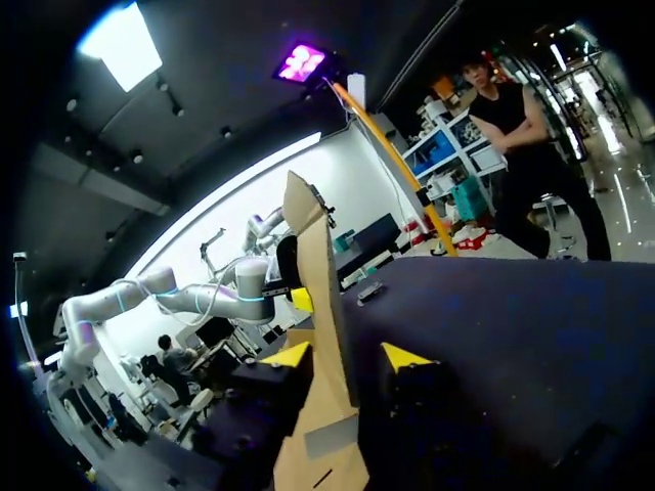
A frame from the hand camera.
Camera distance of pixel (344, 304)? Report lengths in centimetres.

Roughly 71.6 centimetres.

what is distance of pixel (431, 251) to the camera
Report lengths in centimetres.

Roughly 284.2 centimetres.

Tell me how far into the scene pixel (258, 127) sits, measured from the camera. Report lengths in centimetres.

Roughly 285.3 centimetres.

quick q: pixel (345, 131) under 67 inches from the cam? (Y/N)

N.

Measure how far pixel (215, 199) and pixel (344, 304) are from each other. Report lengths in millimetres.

Roughly 3033 millimetres.

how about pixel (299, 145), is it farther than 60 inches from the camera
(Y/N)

Y.

